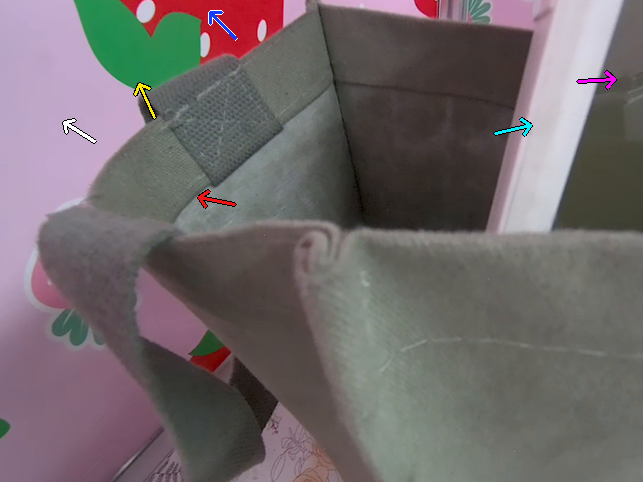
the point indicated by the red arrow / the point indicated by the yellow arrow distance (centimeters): 17
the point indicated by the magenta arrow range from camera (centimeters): 9
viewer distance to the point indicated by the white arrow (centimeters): 27
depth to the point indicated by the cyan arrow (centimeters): 9
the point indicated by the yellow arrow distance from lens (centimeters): 29
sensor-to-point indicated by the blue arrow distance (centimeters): 31
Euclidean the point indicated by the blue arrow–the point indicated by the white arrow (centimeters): 12
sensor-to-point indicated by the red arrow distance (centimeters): 15
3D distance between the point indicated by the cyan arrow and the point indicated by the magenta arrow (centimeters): 2
